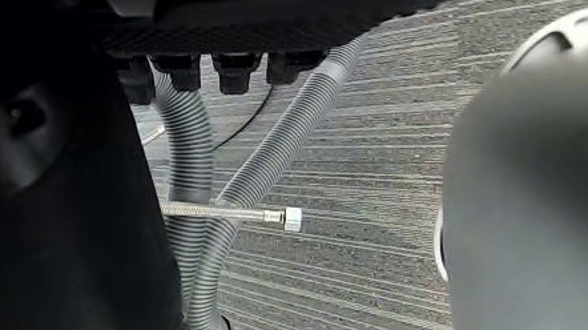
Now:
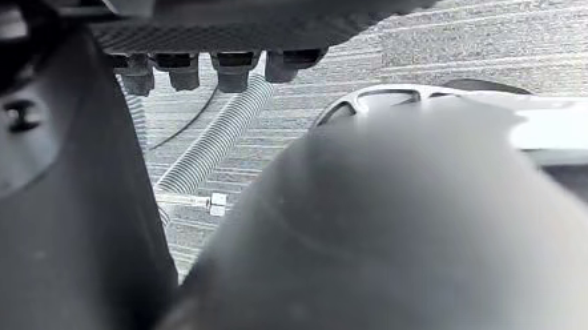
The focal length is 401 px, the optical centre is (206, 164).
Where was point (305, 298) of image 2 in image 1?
moved
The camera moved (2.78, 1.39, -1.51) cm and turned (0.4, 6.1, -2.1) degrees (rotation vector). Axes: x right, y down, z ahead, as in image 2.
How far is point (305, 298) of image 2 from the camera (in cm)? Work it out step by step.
Same point in image 1: it moved, so can't triangulate
Depth by eye ~ 6.7 cm
